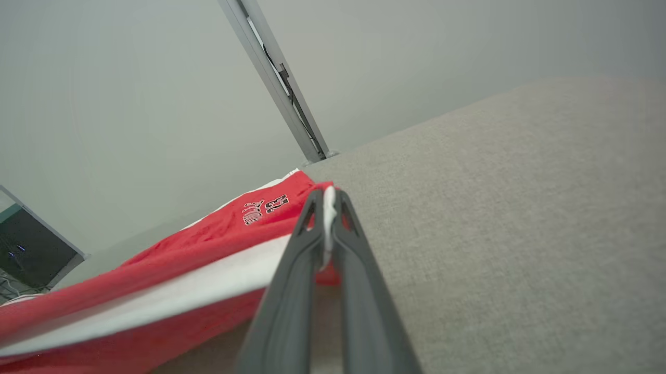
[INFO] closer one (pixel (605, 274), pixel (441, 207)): pixel (605, 274)
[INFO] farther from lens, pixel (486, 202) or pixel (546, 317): pixel (486, 202)
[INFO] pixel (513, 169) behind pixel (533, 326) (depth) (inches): 3.6
